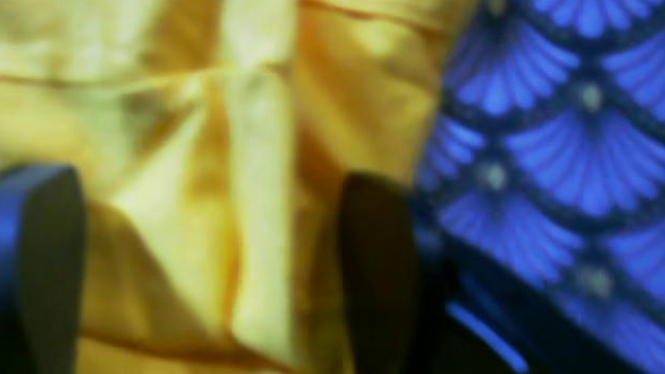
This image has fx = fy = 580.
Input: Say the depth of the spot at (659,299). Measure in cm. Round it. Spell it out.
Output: thirteen centimetres
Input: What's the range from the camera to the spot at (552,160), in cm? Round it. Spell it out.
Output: fourteen centimetres
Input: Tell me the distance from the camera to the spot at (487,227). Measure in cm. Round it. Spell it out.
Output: thirteen centimetres
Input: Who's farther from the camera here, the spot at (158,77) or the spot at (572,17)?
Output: the spot at (572,17)
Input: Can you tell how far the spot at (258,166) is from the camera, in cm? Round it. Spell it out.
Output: eleven centimetres
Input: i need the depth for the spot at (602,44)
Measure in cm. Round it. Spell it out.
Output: fifteen centimetres
